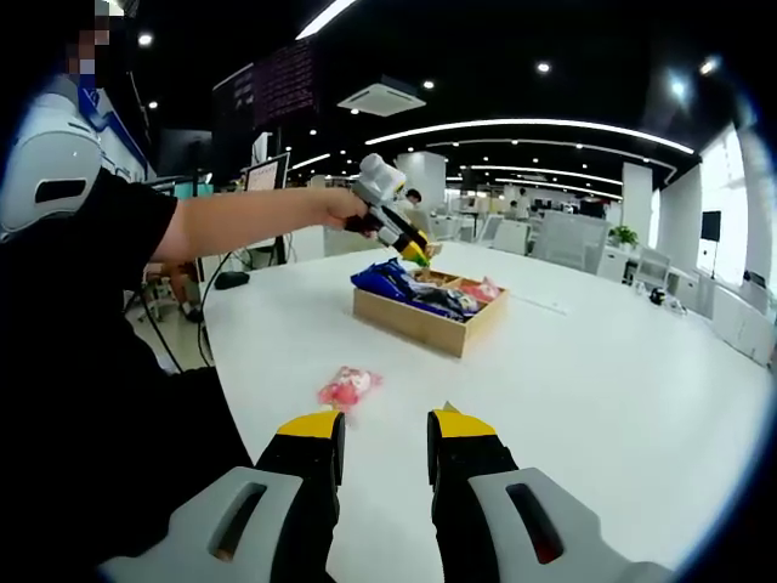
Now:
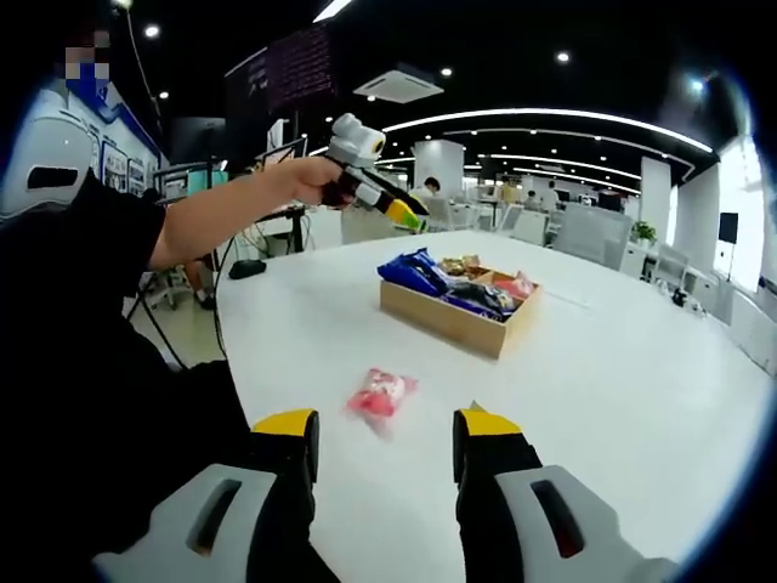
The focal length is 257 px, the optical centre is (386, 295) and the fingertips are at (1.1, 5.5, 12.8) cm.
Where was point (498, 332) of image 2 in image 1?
[459, 331]
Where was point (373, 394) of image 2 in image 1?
[340, 386]
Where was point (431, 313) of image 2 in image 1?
[398, 317]
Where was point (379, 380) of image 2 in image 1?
[347, 375]
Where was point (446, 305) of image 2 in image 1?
[412, 309]
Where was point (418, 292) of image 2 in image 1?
[386, 297]
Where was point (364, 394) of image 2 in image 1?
[333, 386]
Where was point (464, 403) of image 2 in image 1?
[435, 404]
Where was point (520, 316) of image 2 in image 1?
[483, 317]
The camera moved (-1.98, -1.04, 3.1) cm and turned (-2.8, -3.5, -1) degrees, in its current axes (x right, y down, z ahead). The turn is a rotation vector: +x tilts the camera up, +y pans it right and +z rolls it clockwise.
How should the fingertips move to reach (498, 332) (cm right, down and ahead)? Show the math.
Match in image 1: (459, 331)
Lens distortion: too large to triangulate
Depth by eye ≈ 27.2 cm
Right of the camera ≈ 12.8 cm
Down from the camera ≈ 4.3 cm
Offset = (right, down, depth) - fingertips = (12.8, 4.3, 27.2) - (1.1, 5.5, 12.8) = (11.7, -1.2, 14.4) cm
Would the fingertips close on that exact spot? no
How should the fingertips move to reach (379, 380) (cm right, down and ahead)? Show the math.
Match in image 1: (347, 375)
Lens distortion: small
Without the rotation = (347, 375) rotated by (2.8, 3.5, 1) degrees = (362, 360)
Shift in y = 360 - 380 = -20 px
Pixels from centre = 360 - 295 = 65 px
Depth = (focal length × move down - pixels from centre × move ahead) / shift = (257 × (-1.04) - 65 × 3.1) / (-20) = (-267.28 - 201.5) / (-20) = -468.78 / (-20) = 23.4 cm
Right of the camera ≈ -0.6 cm
Down from the camera ≈ 8.2 cm
Offset = (right, down, depth) - fingertips = (-0.6, 8.2, 23.4) - (1.1, 5.5, 12.8) = (-1.7, 2.7, 10.6) cm
Would the fingertips close on that exact spot? no
